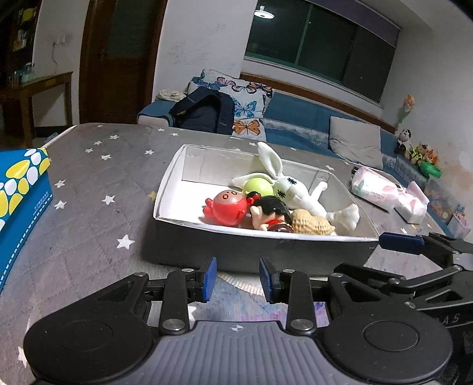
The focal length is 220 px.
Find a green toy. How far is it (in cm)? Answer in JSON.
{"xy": [258, 185], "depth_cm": 33.0}
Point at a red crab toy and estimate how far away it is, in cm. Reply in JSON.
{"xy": [229, 207], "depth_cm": 28.2}
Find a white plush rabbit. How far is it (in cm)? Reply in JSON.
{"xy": [293, 193], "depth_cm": 34.2}
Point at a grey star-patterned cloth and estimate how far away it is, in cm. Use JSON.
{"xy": [86, 242], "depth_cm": 23.3}
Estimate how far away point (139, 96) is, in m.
1.930
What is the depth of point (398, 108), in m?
2.063
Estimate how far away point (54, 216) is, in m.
0.247
